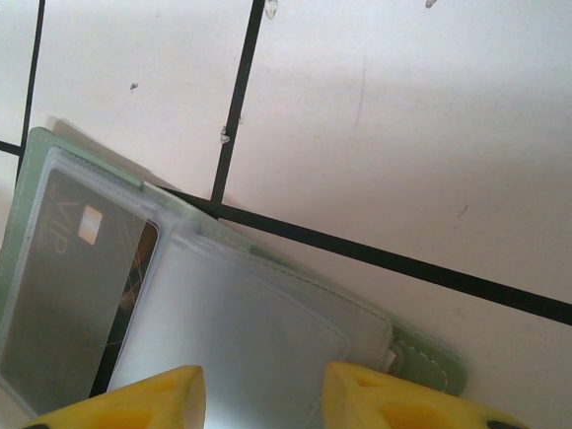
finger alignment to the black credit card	2.3 in to the left, then 0.4 in up
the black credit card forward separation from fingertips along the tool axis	1.9 in
